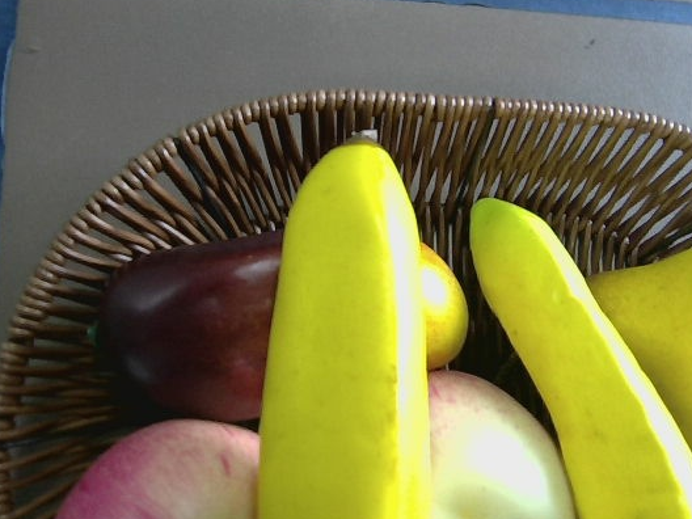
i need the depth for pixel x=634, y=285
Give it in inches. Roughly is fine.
9 in
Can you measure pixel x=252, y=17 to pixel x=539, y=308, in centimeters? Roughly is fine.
16 cm
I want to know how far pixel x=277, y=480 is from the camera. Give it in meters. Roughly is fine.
0.15 m
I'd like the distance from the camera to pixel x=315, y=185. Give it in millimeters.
167 mm
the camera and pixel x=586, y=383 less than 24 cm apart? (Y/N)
Y
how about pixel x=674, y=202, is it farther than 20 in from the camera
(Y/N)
N
